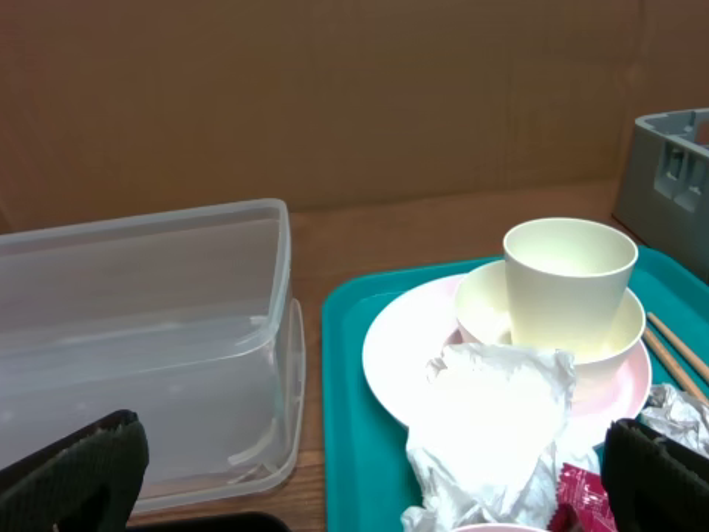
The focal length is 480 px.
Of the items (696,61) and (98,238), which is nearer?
(98,238)

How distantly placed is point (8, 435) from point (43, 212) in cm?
45.8

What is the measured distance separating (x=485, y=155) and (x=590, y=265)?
318 millimetres

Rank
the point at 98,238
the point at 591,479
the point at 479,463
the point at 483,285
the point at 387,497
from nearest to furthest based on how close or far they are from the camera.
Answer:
the point at 591,479 < the point at 479,463 < the point at 387,497 < the point at 483,285 < the point at 98,238

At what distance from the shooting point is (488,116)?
564 mm

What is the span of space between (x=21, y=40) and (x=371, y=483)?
56.3 cm

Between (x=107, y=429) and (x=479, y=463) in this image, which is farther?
(x=479, y=463)

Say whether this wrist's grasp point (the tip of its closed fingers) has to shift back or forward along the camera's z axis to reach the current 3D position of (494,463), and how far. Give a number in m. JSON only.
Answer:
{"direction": "forward", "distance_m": 0.135}

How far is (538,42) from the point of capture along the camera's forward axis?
1.721 ft

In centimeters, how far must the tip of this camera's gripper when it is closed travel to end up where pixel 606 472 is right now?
4.7

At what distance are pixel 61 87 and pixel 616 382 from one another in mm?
606

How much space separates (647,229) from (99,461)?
49.8 cm

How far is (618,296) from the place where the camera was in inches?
10.52

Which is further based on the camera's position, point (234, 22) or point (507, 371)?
point (234, 22)

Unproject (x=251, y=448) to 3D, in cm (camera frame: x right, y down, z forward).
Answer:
(-5.9, 10.5, 27.7)

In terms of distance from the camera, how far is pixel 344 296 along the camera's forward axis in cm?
41.7

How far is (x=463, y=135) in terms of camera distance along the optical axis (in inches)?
22.62

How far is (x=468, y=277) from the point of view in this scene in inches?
13.52

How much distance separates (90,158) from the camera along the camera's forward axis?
0.579 m

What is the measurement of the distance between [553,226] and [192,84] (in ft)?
1.389

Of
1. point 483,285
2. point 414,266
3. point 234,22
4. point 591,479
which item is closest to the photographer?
point 591,479

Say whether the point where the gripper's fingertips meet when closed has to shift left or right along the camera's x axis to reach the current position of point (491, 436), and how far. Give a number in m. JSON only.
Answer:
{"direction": "right", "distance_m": 0.066}

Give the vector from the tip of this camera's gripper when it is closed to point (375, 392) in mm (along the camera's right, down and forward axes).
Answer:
(10, 44, 203)

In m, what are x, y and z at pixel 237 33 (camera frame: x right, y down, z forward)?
(-0.124, -0.248, 0.515)

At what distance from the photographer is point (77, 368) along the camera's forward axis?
0.388m

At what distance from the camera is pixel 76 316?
42.0cm

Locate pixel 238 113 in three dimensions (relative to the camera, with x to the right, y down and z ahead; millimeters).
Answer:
(-132, -176, 557)
